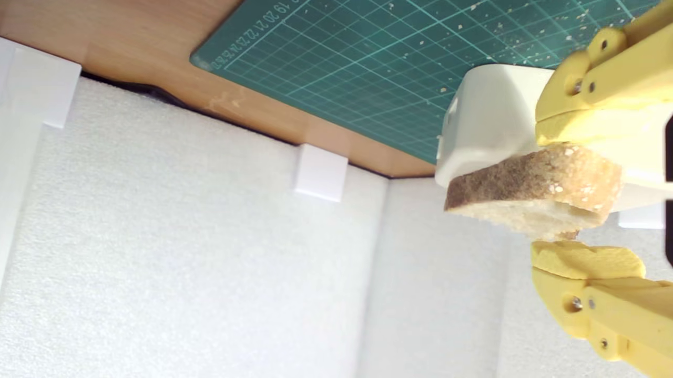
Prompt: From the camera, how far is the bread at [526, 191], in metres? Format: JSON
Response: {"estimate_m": 0.210}

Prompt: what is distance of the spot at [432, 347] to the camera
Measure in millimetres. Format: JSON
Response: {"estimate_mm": 494}

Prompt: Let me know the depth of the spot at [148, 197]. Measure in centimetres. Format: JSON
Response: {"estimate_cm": 43.7}

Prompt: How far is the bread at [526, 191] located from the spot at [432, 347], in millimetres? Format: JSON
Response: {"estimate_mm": 344}

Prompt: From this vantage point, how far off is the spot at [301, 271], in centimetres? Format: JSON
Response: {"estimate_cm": 53.8}

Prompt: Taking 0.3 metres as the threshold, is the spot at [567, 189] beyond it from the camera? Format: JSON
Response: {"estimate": false}

